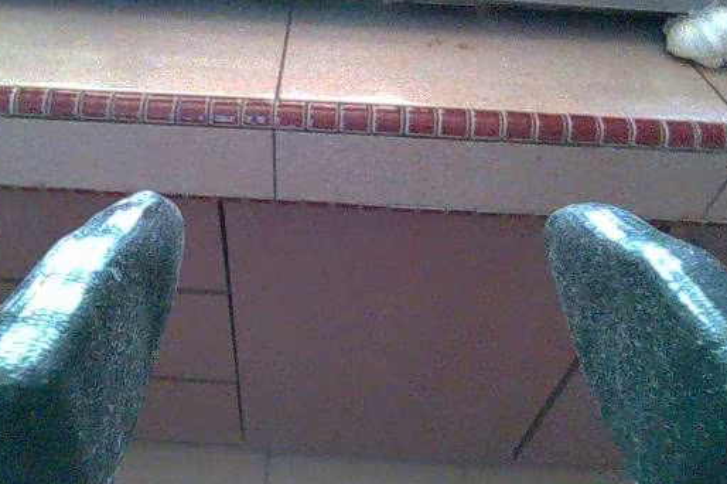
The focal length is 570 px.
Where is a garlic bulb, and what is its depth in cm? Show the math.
Pixel: (712, 33)
Edges: (709, 7), (715, 69)
Apparent size = sqrt((715 - 709)^2 + (69 - 7)^2) = 62 px
Real size: about 4.1 cm
Depth = focal length * real size / apparent size = 570 * 4.1 / 62 = 37.7 cm
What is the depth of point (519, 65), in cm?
37.4
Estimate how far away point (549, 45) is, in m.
0.396
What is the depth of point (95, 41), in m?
0.376
